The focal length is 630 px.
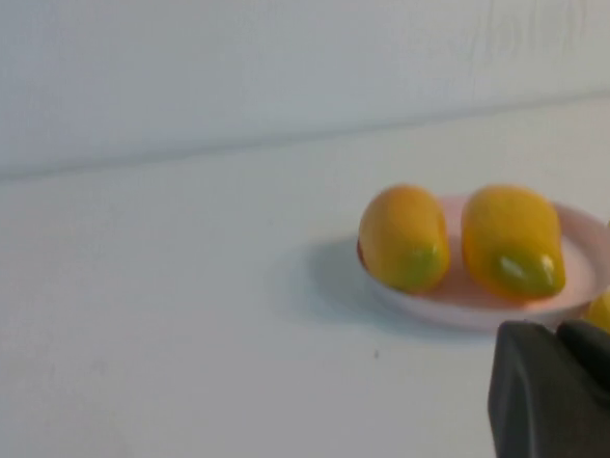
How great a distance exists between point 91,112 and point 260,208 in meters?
0.234

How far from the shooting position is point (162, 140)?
0.719m

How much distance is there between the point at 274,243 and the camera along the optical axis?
0.532 meters

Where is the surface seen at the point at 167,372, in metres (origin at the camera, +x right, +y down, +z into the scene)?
(-0.084, 0.088, 0.386)

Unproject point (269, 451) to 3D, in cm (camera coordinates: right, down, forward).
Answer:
(-1.8, 11.4, 32.1)

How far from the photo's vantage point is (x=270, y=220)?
57.2 cm

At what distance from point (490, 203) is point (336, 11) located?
0.349 m

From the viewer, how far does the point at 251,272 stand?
0.490m

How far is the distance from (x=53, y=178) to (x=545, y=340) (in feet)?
2.296

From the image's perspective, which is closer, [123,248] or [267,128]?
[123,248]

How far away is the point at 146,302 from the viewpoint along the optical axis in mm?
462

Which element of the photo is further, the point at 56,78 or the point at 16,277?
the point at 56,78

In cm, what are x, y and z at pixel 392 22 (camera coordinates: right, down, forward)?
(9.7, -22.9, 70.5)

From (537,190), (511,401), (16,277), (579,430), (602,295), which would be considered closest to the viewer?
(579,430)

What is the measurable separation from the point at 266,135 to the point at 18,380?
0.424m

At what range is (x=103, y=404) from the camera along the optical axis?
36.5cm

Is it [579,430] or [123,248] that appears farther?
[123,248]

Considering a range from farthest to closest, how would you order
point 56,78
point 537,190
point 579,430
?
point 56,78 > point 537,190 > point 579,430

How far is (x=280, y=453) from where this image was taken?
1.050 feet

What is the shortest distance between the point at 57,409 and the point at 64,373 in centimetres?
3.4

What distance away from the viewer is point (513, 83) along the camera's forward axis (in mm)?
766

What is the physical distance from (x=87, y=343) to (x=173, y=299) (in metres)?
0.069

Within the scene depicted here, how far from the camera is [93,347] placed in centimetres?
41.7
